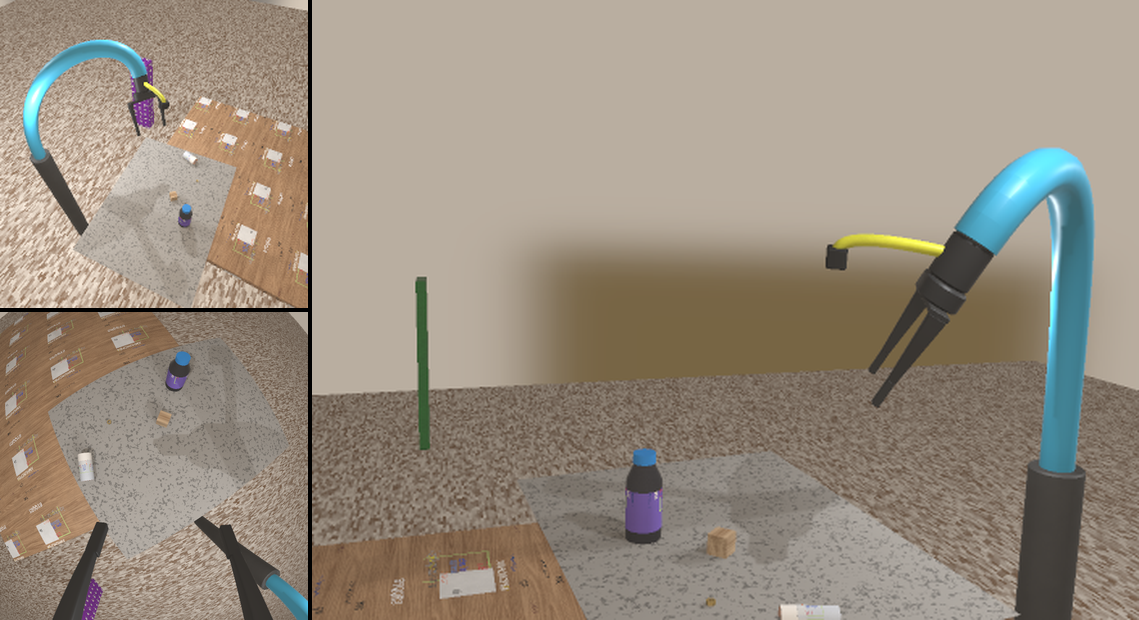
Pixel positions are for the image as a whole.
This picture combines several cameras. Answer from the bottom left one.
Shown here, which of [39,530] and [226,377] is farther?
[226,377]

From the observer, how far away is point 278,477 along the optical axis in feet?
4.174

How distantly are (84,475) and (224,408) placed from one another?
38.7 cm

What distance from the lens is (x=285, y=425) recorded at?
1.304 meters

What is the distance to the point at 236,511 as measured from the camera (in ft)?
4.064

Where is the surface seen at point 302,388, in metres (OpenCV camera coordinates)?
(2.038, -1.113, 1.356)

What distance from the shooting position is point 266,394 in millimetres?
1309

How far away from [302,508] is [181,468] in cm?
197.8

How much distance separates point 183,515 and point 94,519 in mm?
219

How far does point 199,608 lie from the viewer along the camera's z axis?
1.180 m

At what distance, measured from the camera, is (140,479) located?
366mm

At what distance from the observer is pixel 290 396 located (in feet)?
4.368

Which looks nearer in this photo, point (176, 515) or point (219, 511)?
point (176, 515)

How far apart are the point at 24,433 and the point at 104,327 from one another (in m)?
0.420

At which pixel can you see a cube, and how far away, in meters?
(163, 418), 0.347 meters

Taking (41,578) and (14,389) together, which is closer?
(14,389)

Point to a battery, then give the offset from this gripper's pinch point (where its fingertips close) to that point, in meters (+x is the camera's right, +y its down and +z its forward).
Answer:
(85,466), offset (-0.158, -0.055, 0.195)

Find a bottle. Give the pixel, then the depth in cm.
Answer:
(178, 371), 29.4 cm

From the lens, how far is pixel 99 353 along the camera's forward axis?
14.80 inches

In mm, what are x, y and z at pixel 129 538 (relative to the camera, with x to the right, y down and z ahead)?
(-63, 174, 359)
